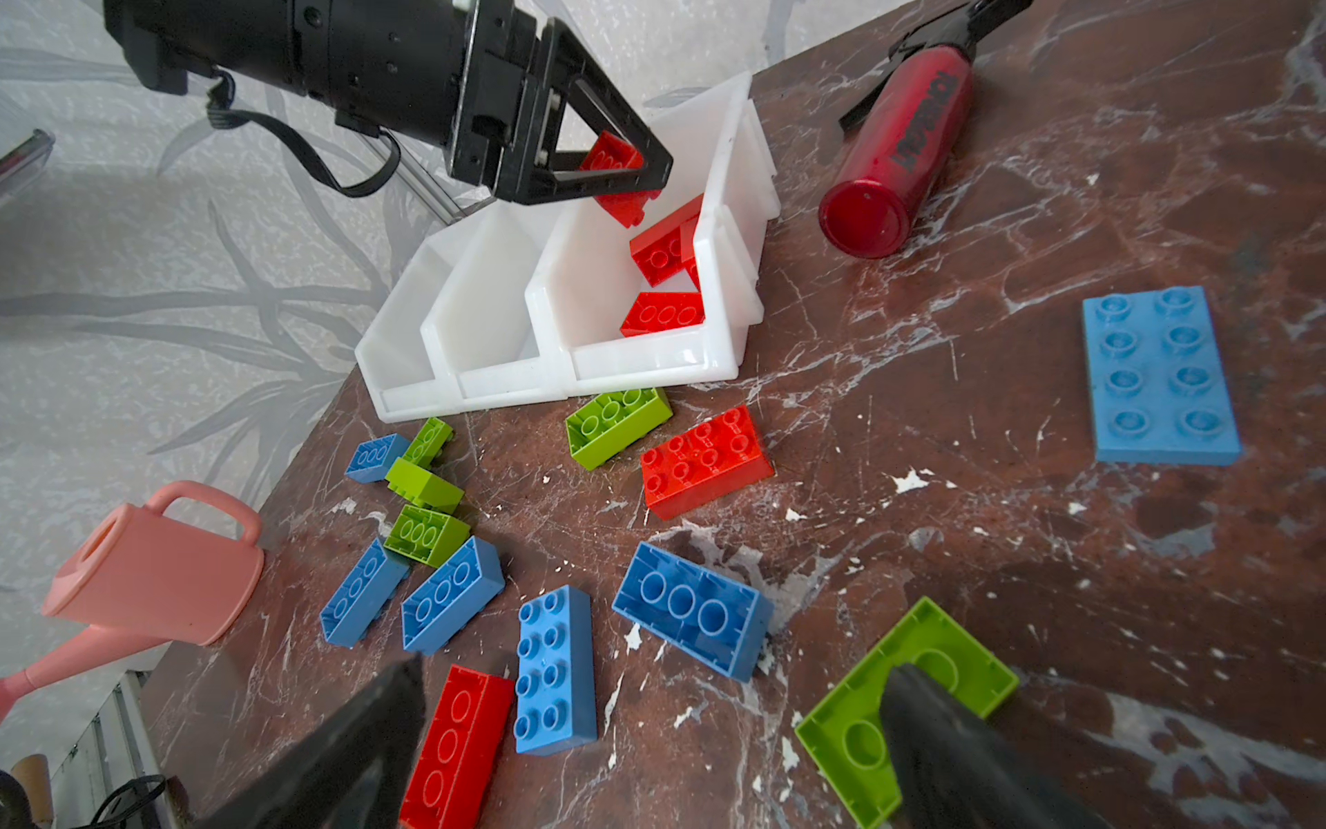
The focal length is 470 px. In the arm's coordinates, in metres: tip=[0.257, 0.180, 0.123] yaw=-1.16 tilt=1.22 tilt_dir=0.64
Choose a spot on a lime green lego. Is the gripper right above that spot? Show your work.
Lime green lego: pixel (853, 726)
Where the gripper would land: (796, 741)
Error right in the picture ≈ 0.019 m
Error up in the picture ≈ 0.003 m
Picture right, in the arm's axes = (cos(yaw), sin(yaw)) = (cos(-1.16), sin(-1.16)) = (0.399, -0.917)
Picture up, in the arm's axes = (-sin(yaw), cos(yaw)) = (0.917, 0.399)
Move = error right × picture right + error up × picture up = 0.019 × (0.399, -0.917) + 0.003 × (0.917, 0.399) = (0.010, -0.016) m
Target = tip + move = (0.257, 0.180) + (0.010, -0.016) = (0.267, 0.164) m
Distance to move = √(0.010² + (-0.016)²) = 0.019 m
Lined up (within 0.02 m)? 0.019 < 0.02, so yes
